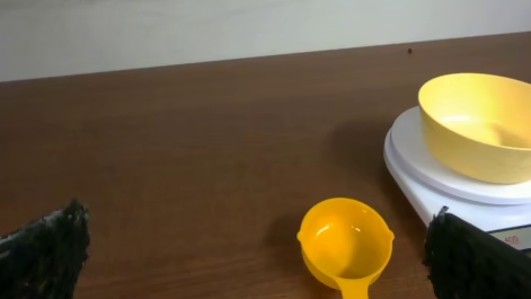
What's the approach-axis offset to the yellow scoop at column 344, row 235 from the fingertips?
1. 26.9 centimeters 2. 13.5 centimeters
2. 13.5 centimeters

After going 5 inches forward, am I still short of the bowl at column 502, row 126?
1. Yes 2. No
1. Yes

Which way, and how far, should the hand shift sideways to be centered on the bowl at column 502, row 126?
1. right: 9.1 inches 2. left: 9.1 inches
1. right: 9.1 inches

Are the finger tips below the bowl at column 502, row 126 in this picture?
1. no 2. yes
2. yes

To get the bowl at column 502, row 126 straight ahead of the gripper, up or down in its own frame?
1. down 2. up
1. down

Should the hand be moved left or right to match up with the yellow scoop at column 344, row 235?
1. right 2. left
1. right

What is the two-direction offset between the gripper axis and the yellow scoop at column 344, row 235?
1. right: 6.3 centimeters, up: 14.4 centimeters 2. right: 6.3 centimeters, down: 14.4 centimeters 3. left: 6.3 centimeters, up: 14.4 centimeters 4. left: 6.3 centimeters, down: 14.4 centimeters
2. right: 6.3 centimeters, down: 14.4 centimeters

